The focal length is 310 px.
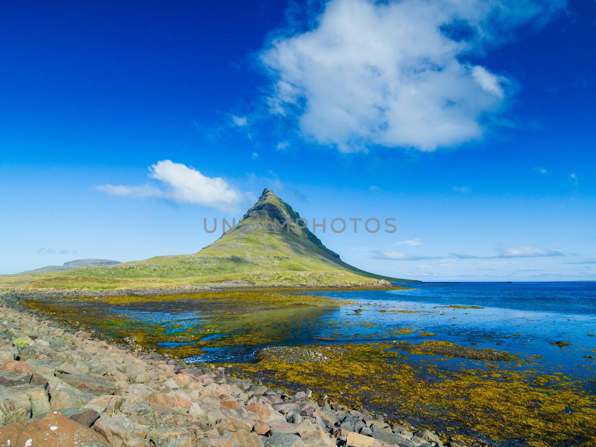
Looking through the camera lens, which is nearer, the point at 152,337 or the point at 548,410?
the point at 548,410

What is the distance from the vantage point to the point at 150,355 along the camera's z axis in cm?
2142

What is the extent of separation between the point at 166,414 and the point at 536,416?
16058 millimetres

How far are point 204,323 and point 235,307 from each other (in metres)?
19.7

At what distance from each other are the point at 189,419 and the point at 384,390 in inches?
503

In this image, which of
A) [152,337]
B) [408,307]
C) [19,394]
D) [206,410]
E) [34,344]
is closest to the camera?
[19,394]

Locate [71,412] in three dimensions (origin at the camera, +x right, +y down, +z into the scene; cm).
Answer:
(-464, 391, 643)

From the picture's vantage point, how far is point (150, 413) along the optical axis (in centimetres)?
739

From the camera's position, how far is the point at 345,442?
29.8 ft

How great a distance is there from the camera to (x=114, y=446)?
19.2ft

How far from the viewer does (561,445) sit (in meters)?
12.0

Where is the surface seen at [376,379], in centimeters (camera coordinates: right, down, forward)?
(472, 948, 1891)

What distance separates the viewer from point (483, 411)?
48.1ft

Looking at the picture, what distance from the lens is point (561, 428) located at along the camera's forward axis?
13.2 metres

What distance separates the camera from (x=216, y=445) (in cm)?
658

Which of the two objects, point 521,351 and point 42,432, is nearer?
point 42,432

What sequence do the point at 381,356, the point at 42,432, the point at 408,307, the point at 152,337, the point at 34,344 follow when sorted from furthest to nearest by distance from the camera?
the point at 408,307
the point at 152,337
the point at 381,356
the point at 34,344
the point at 42,432

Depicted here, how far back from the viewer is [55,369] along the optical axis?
9299mm

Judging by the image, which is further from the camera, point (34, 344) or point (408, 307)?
point (408, 307)

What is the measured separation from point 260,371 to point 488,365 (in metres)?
15.9

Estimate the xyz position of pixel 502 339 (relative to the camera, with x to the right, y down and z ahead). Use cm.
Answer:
(2074, 1195, 3179)

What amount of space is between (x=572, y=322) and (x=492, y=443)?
1892 inches

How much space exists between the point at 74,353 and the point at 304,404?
410 inches
